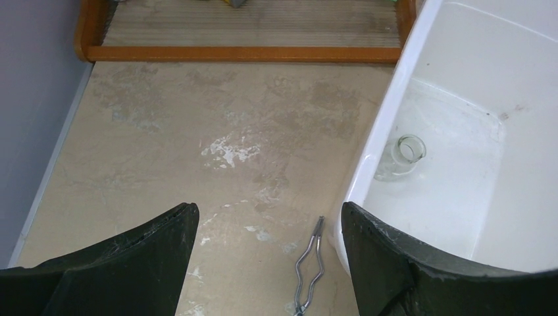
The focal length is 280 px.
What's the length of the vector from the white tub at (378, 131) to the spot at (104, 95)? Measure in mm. It's about 384 millimeters.
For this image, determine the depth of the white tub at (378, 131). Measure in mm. It's about 211 millimeters away.
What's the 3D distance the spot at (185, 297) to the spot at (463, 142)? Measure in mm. approx 426 millimeters
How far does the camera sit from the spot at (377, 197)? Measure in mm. 377 millimeters from the camera.
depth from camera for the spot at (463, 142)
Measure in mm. Somewhere near 403 millimeters.
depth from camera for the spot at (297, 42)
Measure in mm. Roughly 435 millimeters.
